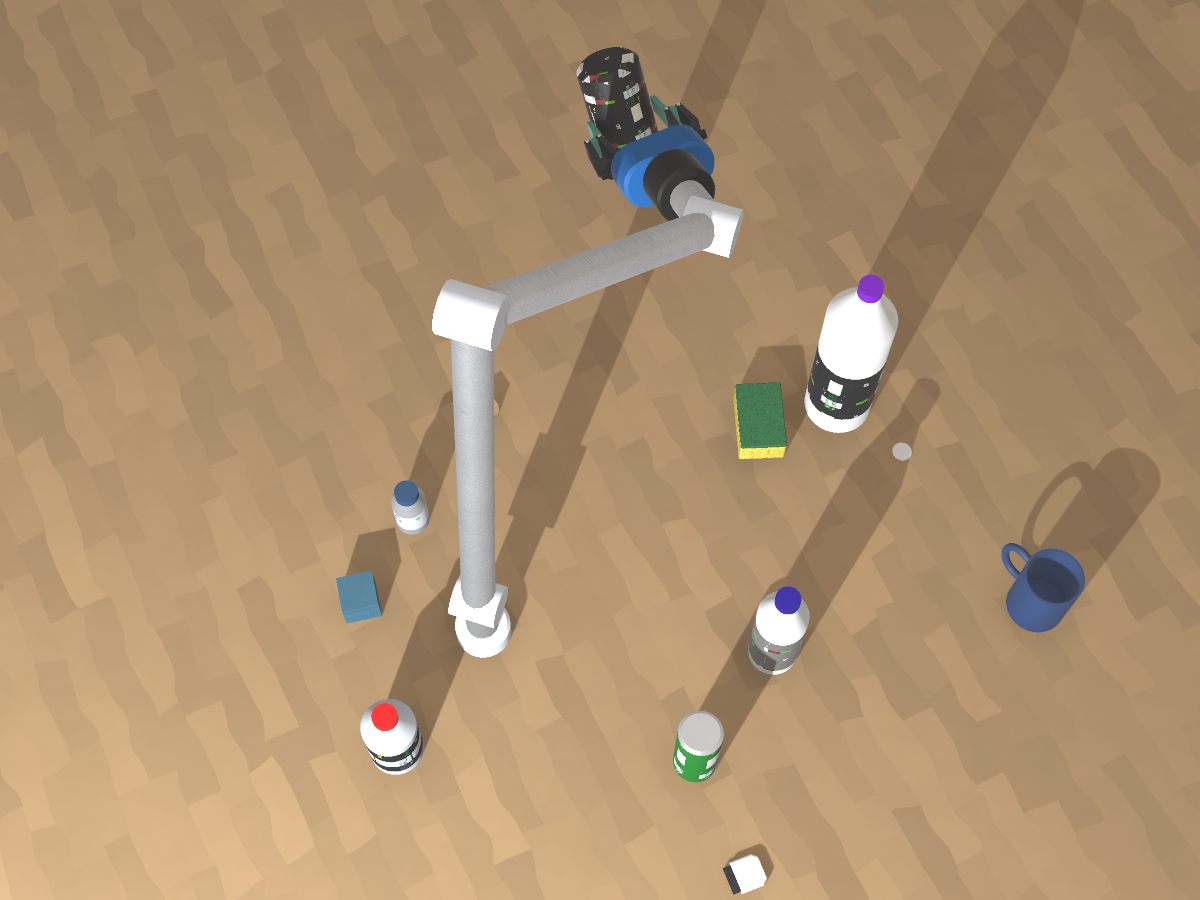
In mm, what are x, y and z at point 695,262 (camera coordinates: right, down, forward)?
(133, -261, 2397)

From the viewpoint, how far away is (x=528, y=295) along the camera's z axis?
160.5 cm

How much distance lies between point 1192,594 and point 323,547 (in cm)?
111.1

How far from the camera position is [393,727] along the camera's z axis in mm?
1981

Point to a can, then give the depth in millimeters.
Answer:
(698, 746), 1973 millimeters

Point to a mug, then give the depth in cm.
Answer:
(1042, 587), 219.4 cm

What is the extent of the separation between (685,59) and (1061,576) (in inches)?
37.12

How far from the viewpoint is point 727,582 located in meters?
2.199

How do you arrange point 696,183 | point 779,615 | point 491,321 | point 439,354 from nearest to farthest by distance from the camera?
point 491,321 → point 696,183 → point 779,615 → point 439,354

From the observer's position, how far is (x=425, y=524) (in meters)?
2.219

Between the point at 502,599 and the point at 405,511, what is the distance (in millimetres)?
196

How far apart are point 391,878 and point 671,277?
892 millimetres

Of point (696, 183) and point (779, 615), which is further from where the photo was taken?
point (779, 615)

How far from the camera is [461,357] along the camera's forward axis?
5.275 ft

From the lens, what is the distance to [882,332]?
2068mm

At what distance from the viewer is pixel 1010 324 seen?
2.358 m

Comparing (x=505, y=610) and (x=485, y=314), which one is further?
(x=505, y=610)

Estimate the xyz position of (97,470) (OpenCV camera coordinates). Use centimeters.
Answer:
(-65.9, 2.7, 226.0)

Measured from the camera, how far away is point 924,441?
2.283 m
